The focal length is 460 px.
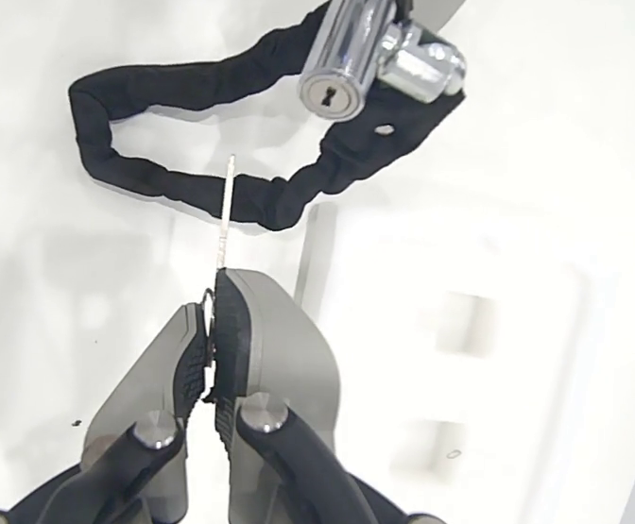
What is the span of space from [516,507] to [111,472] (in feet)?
1.191

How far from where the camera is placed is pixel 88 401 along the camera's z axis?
28.7 centimetres

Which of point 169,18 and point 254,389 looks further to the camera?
point 169,18

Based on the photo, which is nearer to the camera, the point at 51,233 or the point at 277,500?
the point at 277,500

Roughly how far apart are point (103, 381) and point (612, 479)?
1.430 ft

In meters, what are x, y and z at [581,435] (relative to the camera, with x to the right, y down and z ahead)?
(0.216, 0.144, 0.398)

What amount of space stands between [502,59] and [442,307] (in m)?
0.180

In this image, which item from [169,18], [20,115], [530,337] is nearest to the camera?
[20,115]

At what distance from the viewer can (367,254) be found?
0.963ft

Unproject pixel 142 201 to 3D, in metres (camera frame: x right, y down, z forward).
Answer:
(-0.118, -0.041, 0.289)

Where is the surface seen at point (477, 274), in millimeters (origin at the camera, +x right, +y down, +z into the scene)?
(101, 9, 317)

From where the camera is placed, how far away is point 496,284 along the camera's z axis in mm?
322

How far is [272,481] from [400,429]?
10.31 inches

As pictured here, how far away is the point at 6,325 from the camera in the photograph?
10.59 inches

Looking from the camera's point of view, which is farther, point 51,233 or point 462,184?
point 462,184

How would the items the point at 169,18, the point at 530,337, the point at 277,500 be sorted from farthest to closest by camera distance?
the point at 530,337 → the point at 169,18 → the point at 277,500

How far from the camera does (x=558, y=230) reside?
372 mm

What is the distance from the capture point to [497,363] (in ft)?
1.089

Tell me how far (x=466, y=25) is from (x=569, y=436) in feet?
0.982

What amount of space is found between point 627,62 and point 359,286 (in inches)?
10.75

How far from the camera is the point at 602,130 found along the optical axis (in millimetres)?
376

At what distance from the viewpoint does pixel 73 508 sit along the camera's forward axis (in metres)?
0.060

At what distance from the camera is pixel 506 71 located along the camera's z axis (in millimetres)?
351
